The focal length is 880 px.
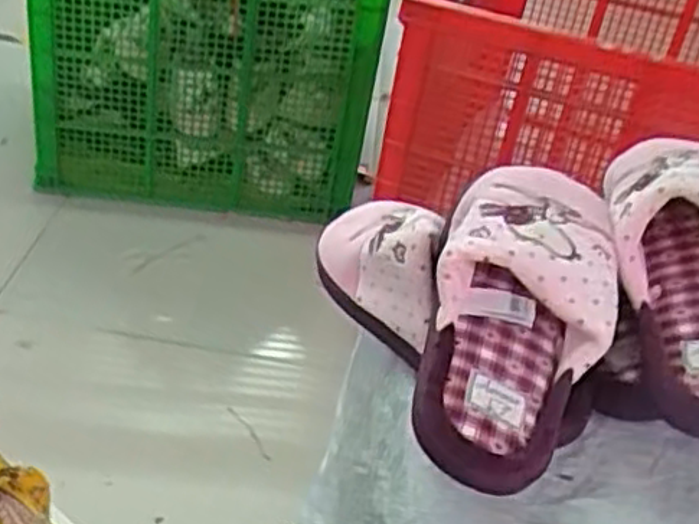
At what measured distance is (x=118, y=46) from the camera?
1450mm

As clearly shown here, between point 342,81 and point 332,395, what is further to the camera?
point 342,81

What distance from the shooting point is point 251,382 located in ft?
4.30

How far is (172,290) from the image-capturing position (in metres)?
1.44

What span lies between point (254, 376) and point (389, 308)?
779 mm

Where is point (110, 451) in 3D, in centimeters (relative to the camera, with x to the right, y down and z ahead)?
(-31.3, 24.9, 112.3)

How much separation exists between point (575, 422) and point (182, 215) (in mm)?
1214

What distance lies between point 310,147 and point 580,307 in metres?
1.14

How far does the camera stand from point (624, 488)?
0.51 meters

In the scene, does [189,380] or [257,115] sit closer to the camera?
[189,380]

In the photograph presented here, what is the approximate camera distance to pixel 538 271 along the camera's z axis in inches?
19.85

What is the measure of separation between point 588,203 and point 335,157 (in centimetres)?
106.1

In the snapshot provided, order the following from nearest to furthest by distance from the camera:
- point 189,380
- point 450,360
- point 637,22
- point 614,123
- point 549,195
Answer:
point 450,360 → point 549,195 → point 189,380 → point 614,123 → point 637,22

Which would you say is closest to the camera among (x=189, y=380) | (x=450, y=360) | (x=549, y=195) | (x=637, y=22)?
(x=450, y=360)

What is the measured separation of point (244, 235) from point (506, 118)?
0.52 m

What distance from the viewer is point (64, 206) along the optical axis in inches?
61.80

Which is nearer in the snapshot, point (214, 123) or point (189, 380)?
point (189, 380)

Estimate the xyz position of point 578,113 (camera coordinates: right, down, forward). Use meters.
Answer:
(0.361, -0.237, 1.443)

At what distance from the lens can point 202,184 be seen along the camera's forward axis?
1611 mm

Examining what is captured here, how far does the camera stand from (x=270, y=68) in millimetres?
1502

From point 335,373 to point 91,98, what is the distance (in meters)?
0.64

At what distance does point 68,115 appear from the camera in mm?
1518

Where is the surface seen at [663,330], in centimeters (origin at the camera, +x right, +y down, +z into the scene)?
(18.0, 4.0, 53.0)
